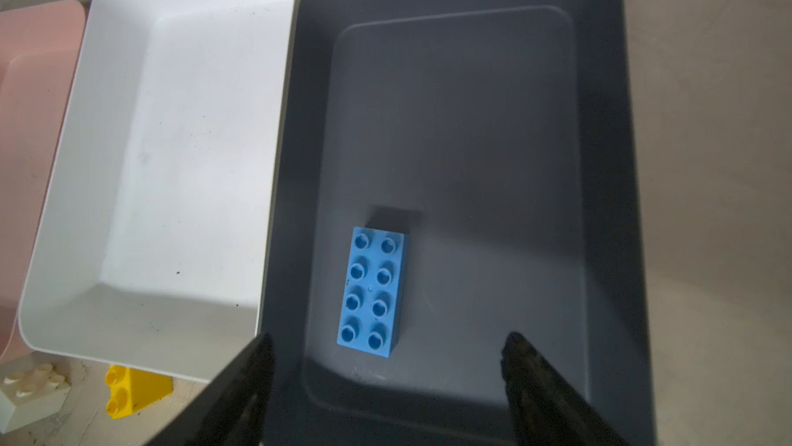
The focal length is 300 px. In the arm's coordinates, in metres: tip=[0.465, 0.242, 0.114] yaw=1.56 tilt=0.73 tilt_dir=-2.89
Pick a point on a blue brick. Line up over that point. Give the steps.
Blue brick: pixel (369, 320)
Going straight down, the gripper lands at: (419, 312)
Offset right in the picture ≈ -0.026 m
Offset up in the picture ≈ -0.001 m
Picture right, in the arm's axes = (cos(yaw), sin(yaw)) = (cos(1.56), sin(1.56)) = (0.011, 1.000)
Picture up, in the arm's axes = (-sin(yaw), cos(yaw)) = (-1.000, 0.011)
Move = offset right * picture right + offset up * picture up = -0.026 * (0.011, 1.000) + (-0.001) * (-1.000, 0.011) = (0.001, -0.026) m
Target = tip + move = (0.465, 0.242) + (0.001, -0.026) = (0.466, 0.216) m
Length of the move = sqrt(0.001^2 + (-0.026)^2) = 0.026 m
Already lined up (within 0.02 m)? 0.026 >= 0.02, so no
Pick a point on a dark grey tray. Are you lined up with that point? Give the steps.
Dark grey tray: pixel (459, 135)
Going straight down, the gripper lands at: (419, 312)
Offset right in the picture ≈ 0.030 m
Offset up in the picture ≈ 0.103 m
Picture right, in the arm's axes = (cos(yaw), sin(yaw)) = (cos(1.56), sin(1.56)) = (0.011, 1.000)
Picture up, in the arm's axes = (-sin(yaw), cos(yaw)) = (-1.000, 0.011)
Move = offset right * picture right + offset up * picture up = 0.030 * (0.011, 1.000) + 0.103 * (-1.000, 0.011) = (-0.103, 0.031) m
Target = tip + move = (0.465, 0.242) + (-0.103, 0.031) = (0.362, 0.273) m
Length of the move = sqrt((-0.103)^2 + 0.031^2) = 0.108 m
Lined up (within 0.02 m)? 0.108 >= 0.02, so no
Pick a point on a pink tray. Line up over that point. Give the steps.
Pink tray: pixel (51, 31)
Going straight down, the gripper lands at: (419, 312)
Offset right in the picture ≈ -0.340 m
Offset up in the picture ≈ 0.228 m
Picture right, in the arm's axes = (cos(yaw), sin(yaw)) = (cos(1.56), sin(1.56)) = (0.011, 1.000)
Picture up, in the arm's axes = (-sin(yaw), cos(yaw)) = (-1.000, 0.011)
Move = offset right * picture right + offset up * picture up = -0.340 * (0.011, 1.000) + 0.228 * (-1.000, 0.011) = (-0.232, -0.337) m
Target = tip + move = (0.465, 0.242) + (-0.232, -0.337) = (0.233, -0.095) m
Length of the move = sqrt((-0.232)^2 + (-0.337)^2) = 0.409 m
Already lined up (within 0.02 m)? 0.409 >= 0.02, so no
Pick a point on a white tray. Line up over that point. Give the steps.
White tray: pixel (141, 293)
Going straight down, the gripper lands at: (419, 312)
Offset right in the picture ≈ -0.217 m
Offset up in the picture ≈ 0.007 m
Picture right, in the arm's axes = (cos(yaw), sin(yaw)) = (cos(1.56), sin(1.56)) = (0.011, 1.000)
Picture up, in the arm's axes = (-sin(yaw), cos(yaw)) = (-1.000, 0.011)
Move = offset right * picture right + offset up * picture up = -0.217 * (0.011, 1.000) + 0.007 * (-1.000, 0.011) = (-0.009, -0.217) m
Target = tip + move = (0.465, 0.242) + (-0.009, -0.217) = (0.456, 0.025) m
Length of the move = sqrt((-0.009)^2 + (-0.217)^2) = 0.217 m
Already lined up (within 0.02 m)? 0.217 >= 0.02, so no
